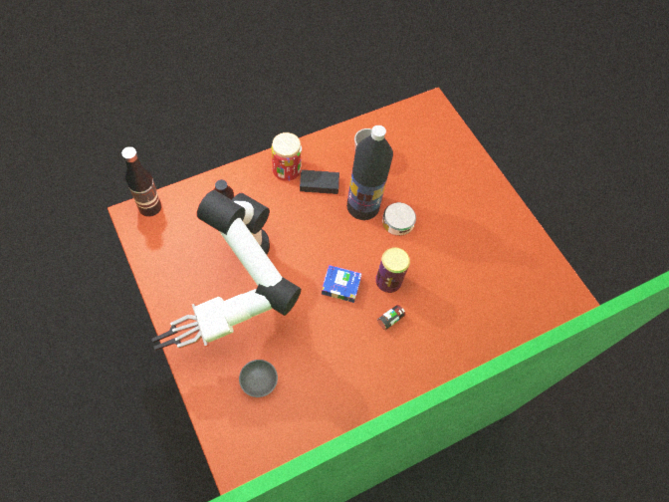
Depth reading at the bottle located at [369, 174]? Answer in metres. About 1.39m from the camera.
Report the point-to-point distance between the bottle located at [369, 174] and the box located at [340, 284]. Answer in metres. The distance is about 0.27m.
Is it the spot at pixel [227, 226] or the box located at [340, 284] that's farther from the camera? The box located at [340, 284] lies farther out.
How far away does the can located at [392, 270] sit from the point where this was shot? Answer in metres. About 1.38m from the camera.
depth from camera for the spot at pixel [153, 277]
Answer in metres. Approximately 1.46m.
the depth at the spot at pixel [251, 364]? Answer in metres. It's 1.36m away.
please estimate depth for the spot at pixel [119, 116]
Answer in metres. I'd estimate 2.75m.
